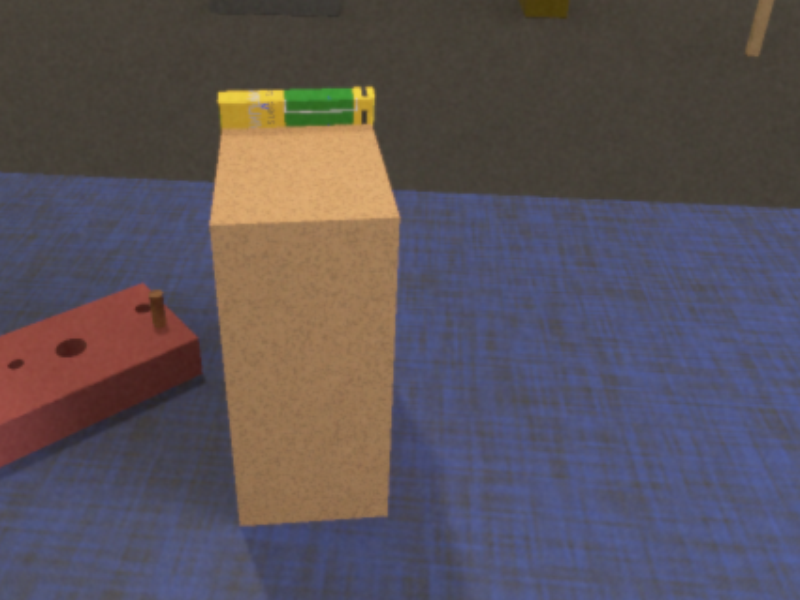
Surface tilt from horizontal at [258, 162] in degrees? about 0°
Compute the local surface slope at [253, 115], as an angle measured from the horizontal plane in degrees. about 76°
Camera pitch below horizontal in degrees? about 35°
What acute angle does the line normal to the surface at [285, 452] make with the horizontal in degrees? about 0°
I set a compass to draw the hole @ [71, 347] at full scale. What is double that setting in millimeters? about 12 mm
